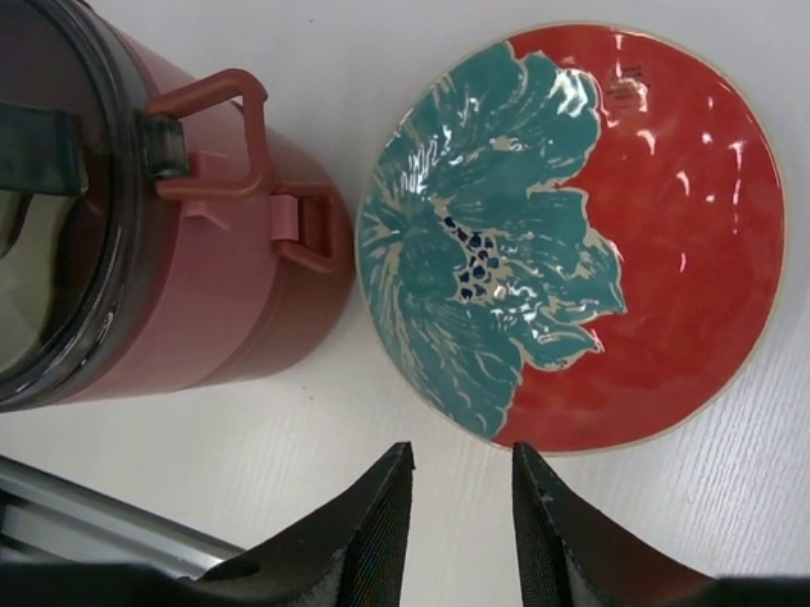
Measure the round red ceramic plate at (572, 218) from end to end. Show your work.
Real size ≈ 21.1 cm
Opposite edges: (369, 306), (777, 170)
Size in the image = √((777 - 369)² + (306 - 170)²) = 430 px
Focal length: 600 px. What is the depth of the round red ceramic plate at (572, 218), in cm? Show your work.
Distance = focal length × real size / size in the image = 600 × 21.1 / 430 = 29.4 cm
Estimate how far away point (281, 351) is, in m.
0.30
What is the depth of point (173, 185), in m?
0.18
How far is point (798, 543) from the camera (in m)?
0.30
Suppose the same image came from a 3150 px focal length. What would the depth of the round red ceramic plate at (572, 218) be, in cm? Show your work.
Distance = focal length × real size / size in the image = 3150 × 21.1 / 430 = 154.6 cm
